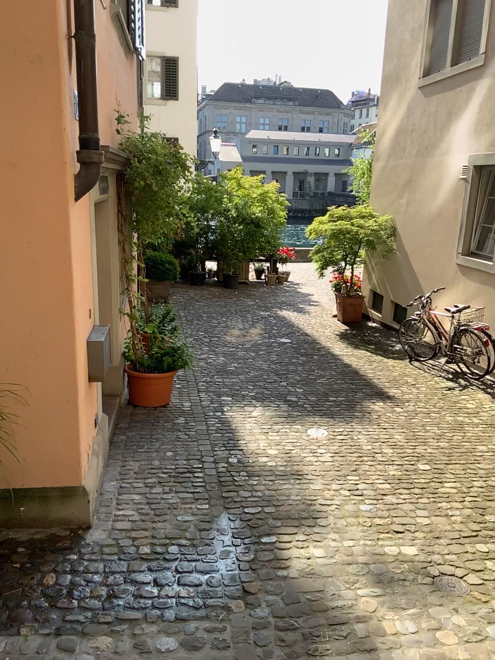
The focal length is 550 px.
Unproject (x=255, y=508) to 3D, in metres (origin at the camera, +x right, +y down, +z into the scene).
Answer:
(0.04, 1.20, 3.68)

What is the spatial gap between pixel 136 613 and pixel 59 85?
2.61 meters

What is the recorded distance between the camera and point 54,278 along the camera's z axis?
2941 millimetres

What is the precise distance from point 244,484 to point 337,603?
1300mm

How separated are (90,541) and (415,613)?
5.95 ft

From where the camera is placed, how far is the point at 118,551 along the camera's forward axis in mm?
3127

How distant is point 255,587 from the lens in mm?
2896

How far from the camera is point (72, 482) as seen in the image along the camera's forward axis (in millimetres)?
3342

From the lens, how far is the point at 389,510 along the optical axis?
3.71 meters

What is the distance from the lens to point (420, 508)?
3.77 m

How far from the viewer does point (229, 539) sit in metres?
3.30

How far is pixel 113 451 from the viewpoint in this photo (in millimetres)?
4398

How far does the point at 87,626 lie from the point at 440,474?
9.29 feet

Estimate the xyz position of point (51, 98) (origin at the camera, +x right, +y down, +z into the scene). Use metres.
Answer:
(-0.97, -1.14, 2.71)

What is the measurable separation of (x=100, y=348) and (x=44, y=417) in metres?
0.82

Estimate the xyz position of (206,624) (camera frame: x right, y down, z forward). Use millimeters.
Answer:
(-202, 1416, 2629)

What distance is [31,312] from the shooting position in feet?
9.82

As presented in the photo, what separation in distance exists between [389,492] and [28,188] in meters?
3.09
